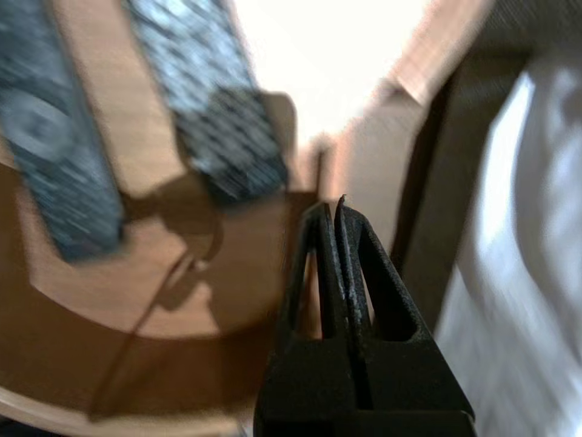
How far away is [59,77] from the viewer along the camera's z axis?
0.200 metres

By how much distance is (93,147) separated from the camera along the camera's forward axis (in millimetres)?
212

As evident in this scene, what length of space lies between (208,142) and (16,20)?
109mm

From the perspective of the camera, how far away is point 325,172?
0.242 metres

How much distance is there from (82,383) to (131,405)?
44mm

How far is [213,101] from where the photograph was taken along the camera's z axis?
215mm

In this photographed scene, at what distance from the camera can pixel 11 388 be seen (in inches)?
10.65

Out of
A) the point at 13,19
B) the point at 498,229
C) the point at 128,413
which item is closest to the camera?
the point at 13,19

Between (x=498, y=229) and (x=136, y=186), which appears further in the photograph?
(x=498, y=229)

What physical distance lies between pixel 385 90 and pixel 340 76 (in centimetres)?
2.8

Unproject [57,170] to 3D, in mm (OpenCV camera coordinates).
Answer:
(-130, -27, 215)

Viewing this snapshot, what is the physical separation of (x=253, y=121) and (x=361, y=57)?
0.073m

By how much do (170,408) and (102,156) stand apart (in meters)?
0.189

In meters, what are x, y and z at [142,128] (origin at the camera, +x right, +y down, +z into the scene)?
(-0.091, -0.055, 0.237)

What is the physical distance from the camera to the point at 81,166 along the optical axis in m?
0.214

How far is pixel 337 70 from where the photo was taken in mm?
226

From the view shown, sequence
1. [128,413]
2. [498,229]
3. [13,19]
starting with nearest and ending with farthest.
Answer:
1. [13,19]
2. [128,413]
3. [498,229]

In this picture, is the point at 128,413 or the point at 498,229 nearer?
the point at 128,413

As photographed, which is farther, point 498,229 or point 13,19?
point 498,229

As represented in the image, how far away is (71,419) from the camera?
268 mm

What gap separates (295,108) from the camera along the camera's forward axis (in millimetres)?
232

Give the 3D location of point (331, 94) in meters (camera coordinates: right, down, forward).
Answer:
(0.024, -0.073, 0.231)

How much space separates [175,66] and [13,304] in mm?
255
